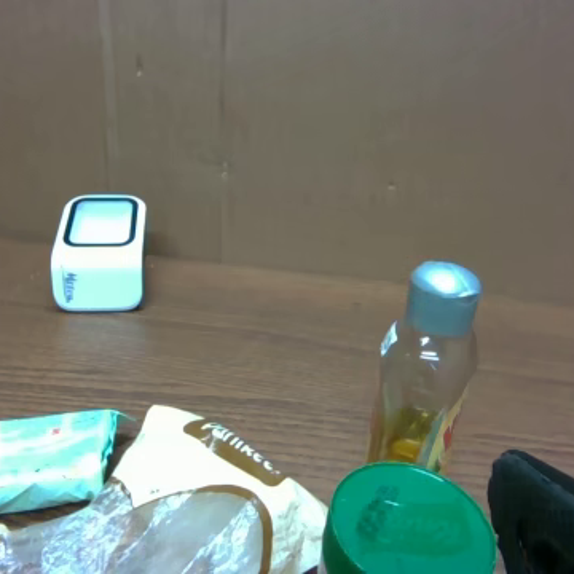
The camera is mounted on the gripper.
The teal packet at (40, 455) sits 31 centimeters from the camera.
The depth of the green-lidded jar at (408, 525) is 21 centimeters.
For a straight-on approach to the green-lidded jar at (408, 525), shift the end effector 7 centimeters right and 10 centimeters down.
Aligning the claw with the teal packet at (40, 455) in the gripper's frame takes 12 centimeters left and 15 centimeters down.
